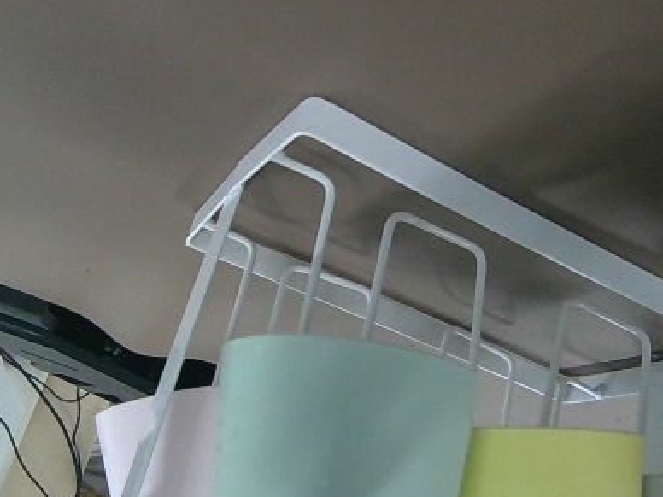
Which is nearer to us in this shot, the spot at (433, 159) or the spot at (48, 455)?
spot at (433, 159)
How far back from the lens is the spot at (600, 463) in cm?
23.1
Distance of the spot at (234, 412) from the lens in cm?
21.3
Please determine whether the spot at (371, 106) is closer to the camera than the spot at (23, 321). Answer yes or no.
yes
